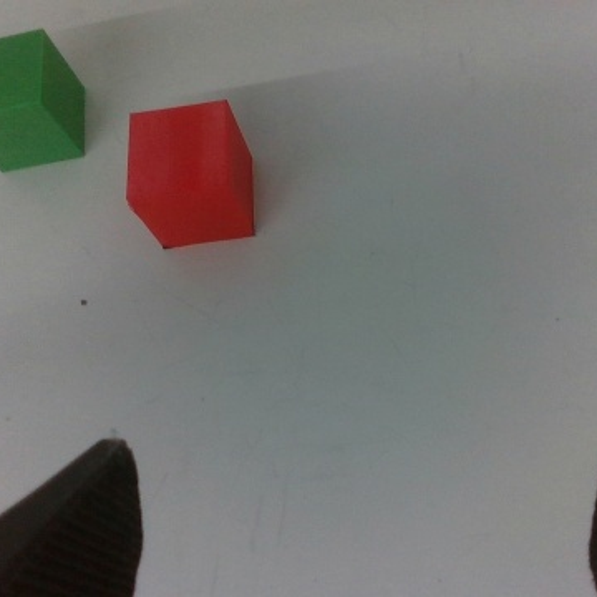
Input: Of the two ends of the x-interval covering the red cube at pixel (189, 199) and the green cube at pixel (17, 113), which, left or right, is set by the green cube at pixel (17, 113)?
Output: Left.
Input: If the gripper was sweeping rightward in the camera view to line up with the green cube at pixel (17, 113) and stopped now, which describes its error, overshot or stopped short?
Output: Overshot.
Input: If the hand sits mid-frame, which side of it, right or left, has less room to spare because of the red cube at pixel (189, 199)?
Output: Left.
